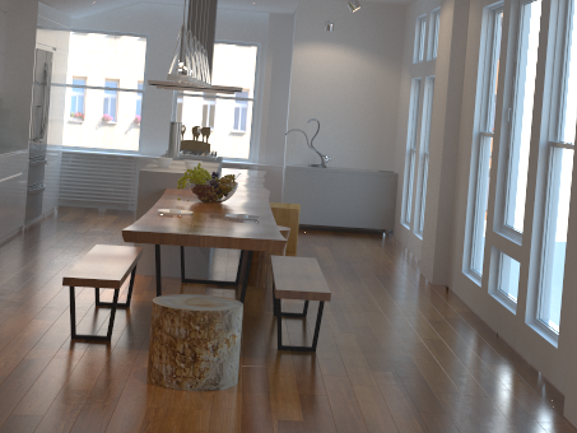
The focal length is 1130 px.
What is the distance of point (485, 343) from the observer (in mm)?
7321

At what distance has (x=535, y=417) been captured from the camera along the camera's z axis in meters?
5.59

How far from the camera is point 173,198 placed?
8.25 metres

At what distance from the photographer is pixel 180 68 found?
6.71 metres

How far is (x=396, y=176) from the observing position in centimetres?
1306

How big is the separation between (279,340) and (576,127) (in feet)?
6.97

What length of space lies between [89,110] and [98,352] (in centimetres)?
791

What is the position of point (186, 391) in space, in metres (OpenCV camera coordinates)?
(-0.50, 0.86, 5.67)

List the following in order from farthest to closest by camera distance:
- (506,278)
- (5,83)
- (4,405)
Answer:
1. (5,83)
2. (506,278)
3. (4,405)

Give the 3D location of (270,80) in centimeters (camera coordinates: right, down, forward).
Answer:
(-22, -166, 1377)

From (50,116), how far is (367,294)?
196 inches

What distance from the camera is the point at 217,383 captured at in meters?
5.72

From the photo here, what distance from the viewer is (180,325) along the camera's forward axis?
5661mm

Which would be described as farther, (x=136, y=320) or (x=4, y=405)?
(x=136, y=320)

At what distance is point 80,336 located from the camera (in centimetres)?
668

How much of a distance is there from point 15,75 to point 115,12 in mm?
2802

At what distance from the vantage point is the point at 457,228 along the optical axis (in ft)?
30.5

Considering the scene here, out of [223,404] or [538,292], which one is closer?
[223,404]

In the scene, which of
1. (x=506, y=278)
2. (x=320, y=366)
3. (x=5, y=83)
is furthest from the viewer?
(x=5, y=83)

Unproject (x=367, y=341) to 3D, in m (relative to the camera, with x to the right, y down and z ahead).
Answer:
(0.50, 0.78, 7.12)

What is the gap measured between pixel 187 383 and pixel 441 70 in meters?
5.03

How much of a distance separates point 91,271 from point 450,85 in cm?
402

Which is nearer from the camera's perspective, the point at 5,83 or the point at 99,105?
the point at 5,83
